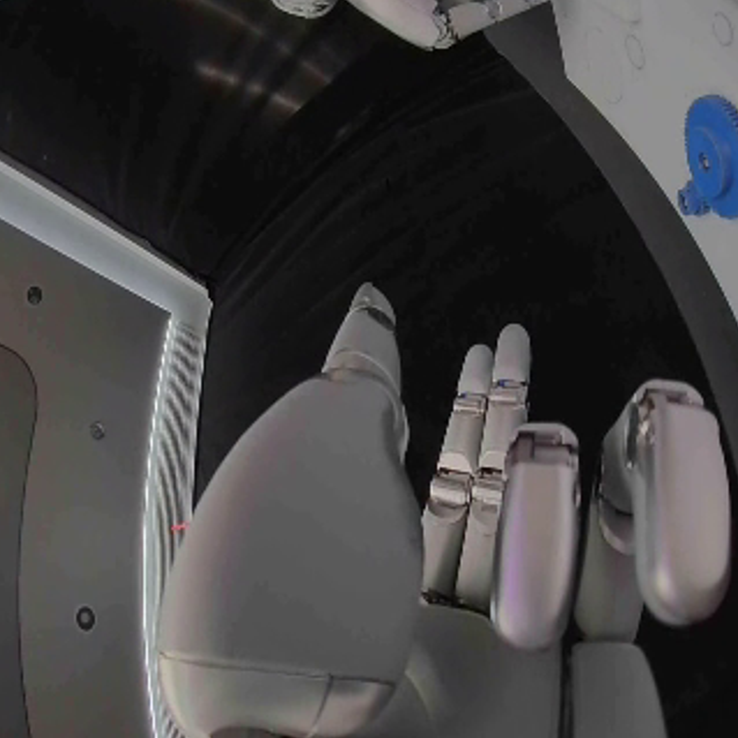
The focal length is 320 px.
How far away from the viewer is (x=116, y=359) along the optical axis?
1.352 metres

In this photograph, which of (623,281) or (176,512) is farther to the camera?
(176,512)

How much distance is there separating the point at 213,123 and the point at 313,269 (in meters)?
0.803

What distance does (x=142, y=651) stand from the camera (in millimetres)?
1009

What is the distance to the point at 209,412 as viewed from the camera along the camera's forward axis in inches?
54.04

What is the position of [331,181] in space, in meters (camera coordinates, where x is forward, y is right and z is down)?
(1.169, -0.152, -0.597)

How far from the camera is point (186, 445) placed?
1.394 meters

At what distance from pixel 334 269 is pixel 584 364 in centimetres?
76.4

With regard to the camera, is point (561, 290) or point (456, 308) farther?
point (456, 308)

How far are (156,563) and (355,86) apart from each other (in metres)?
1.886

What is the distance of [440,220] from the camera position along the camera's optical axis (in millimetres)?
770

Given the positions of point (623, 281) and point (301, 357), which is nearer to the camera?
point (623, 281)

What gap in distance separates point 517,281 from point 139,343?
1754mm

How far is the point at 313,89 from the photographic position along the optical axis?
1095 millimetres

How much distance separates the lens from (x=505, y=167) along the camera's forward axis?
684mm

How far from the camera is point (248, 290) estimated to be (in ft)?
4.561

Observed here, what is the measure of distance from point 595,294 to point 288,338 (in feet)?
2.993

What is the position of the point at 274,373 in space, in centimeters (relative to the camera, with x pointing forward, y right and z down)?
(107.3, -33.4, 0.8)

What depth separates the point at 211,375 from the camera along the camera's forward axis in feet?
4.748

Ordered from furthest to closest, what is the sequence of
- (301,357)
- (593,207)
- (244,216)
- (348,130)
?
1. (244,216)
2. (348,130)
3. (301,357)
4. (593,207)

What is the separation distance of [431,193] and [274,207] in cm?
90.2

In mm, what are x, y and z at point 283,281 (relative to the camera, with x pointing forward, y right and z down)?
(1193, -335, -279)

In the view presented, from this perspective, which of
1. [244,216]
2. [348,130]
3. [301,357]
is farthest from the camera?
[244,216]
